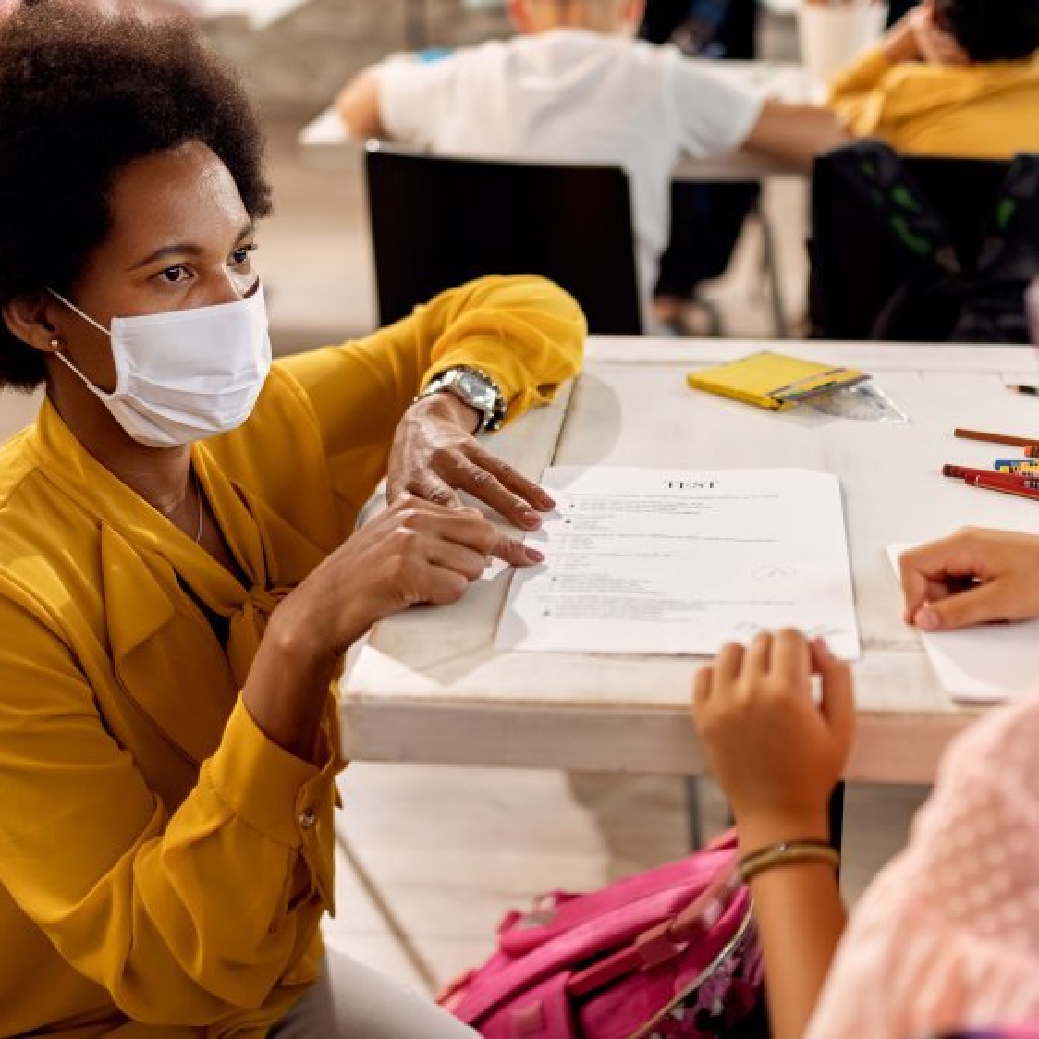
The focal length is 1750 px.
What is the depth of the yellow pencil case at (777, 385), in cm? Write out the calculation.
Edge pixels: (686, 380), (867, 375)
Real span ≈ 14.9 cm
Span in pixels = √((867 - 686)² + (380 - 375)²) = 181 px
Distance from the camera = focal length · real span / span in pixels = 1750 · 14.9 / 181 = 144.1 cm
